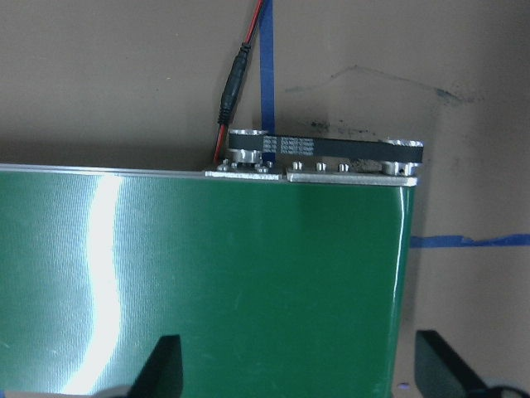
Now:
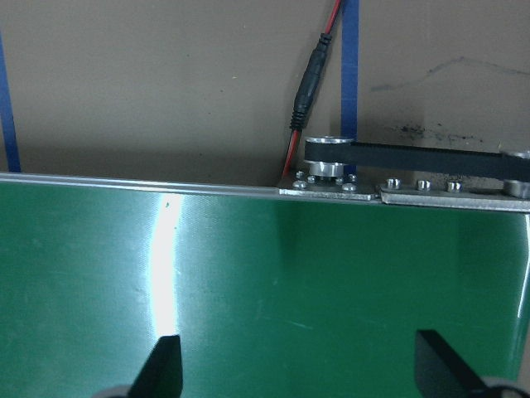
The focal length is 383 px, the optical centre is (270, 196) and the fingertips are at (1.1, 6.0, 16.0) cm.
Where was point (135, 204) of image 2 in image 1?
[76, 187]
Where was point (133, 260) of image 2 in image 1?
[74, 239]
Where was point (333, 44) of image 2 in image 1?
[252, 52]
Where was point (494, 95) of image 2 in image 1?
[382, 97]
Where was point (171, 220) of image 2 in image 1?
[111, 201]
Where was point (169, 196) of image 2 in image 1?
[107, 178]
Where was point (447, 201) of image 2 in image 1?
[336, 178]
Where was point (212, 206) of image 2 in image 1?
[146, 187]
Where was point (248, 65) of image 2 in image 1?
[181, 67]
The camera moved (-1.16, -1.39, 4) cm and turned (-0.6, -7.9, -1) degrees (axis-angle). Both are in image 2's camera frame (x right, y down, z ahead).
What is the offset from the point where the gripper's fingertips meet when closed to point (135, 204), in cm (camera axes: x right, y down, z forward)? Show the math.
Same point in image 1: (76, 187)
Lens distortion: small
Corrected for the turn = (76, 187) rotated by (0.6, 7.9, 1) degrees = (139, 181)
Shift in y = 181 - 204 = -23 px
Pixels from centre = 181 - 196 = -15 px
Depth = (focal length * move down - pixels from centre * move ahead) / shift = (383 * (-1.39) - (-15) * 4) / (-23) = (-532.37 - (-60)) / (-23) = -472.37 / (-23) = 20.5 cm
Right of the camera = (x - centre x) * depth / focal length = (135 - 270) * 20.5 / 383 = -7.2 cm
Down from the camera = (y - centre y) * depth / focal length = (204 - 196) * 20.5 / 383 = 0.4 cm
Offset = (right, down, depth) - fingertips = (-7.2, 0.4, 20.5) - (1.1, 6.0, 16.0) = (-8.3, -5.6, 4.5) cm
If I closed now, would that point be between the fingertips? no
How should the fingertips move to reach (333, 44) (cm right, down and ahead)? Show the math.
Same point in image 1: (252, 52)
Lens distortion: small
Corrected for the turn = (252, 52) rotated by (0.6, 7.9, 1) degrees = (308, 47)
Shift in x = 308 - 333 = -25 px
Pixels from centre = 308 - 270 = 38 px
Depth = (focal length * move right - pixels from centre * move ahead) / shift = (383 * (-1.16) - 38 * 4) / (-25) = (-444.28 - 152) / (-25) = -596.28 / (-25) = 23.9 cm
Right of the camera = (x - centre x) * depth / focal length = (333 - 270) * 23.9 / 383 = 3.9 cm
Down from the camera = (y - centre y) * depth / focal length = (44 - 196) * 23.9 / 383 = -9.5 cm
Offset = (right, down, depth) - fingertips = (3.9, -9.5, 23.9) - (1.1, 6.0, 16.0) = (2.8, -15.5, 7.9) cm
If I closed now, would that point be between the fingertips? no
